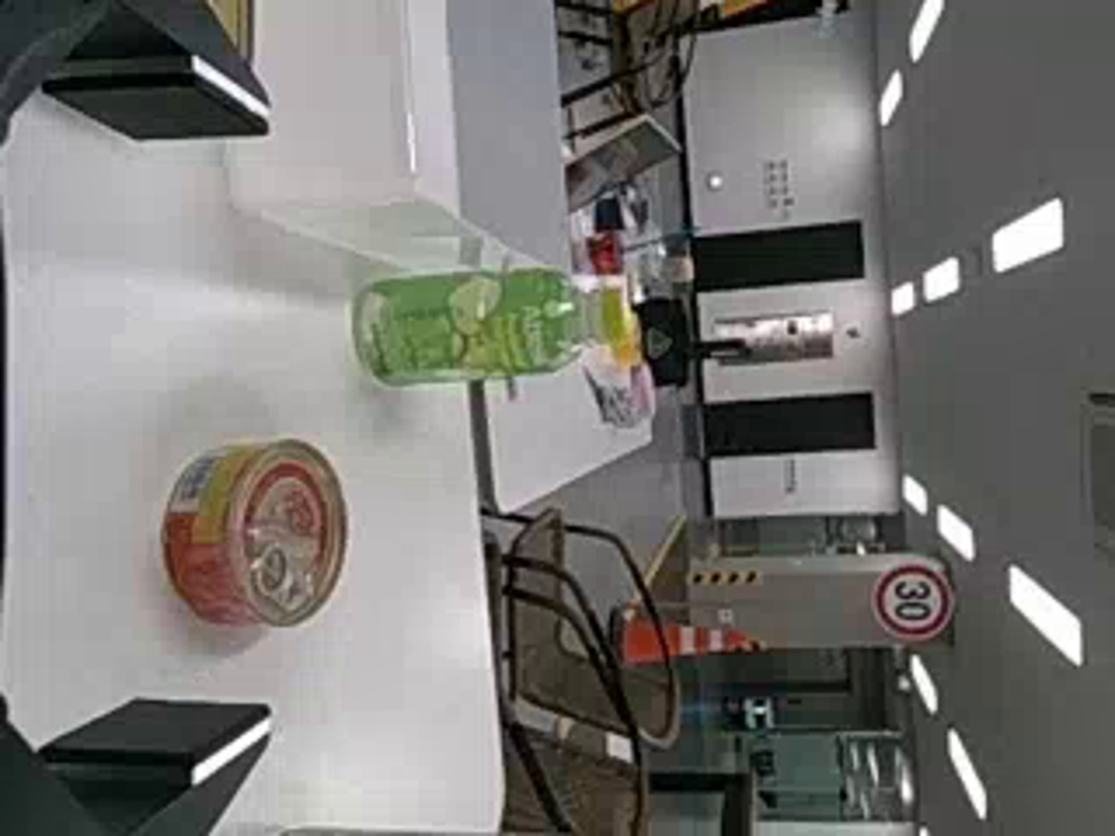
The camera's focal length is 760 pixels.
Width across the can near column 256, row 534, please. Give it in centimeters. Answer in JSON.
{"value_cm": 7.9}
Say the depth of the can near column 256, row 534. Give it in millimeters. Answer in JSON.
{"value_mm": 292}
